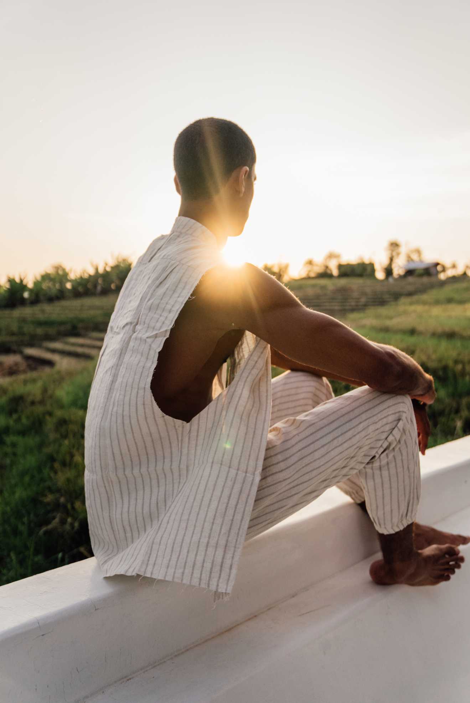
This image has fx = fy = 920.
**Estimate the distance from the camera to the sleeveless linen shirt at (163, 456).
Options: 179 cm | 387 cm | 1813 cm | 838 cm**
179 cm

**Quick check: how far is the surface at (205, 492) from the sleeveless linen shirt at (163, 456)?
Options: 28 cm | 13 cm | 19 cm | 42 cm**
13 cm

**What's the 3D distance the surface at (210, 214) to the surface at (324, 555)?
Options: 161 cm | 306 cm | 85 cm**
85 cm

**What is the depth value of the surface at (205, 492)?
Options: 171 cm | 89 cm**
171 cm

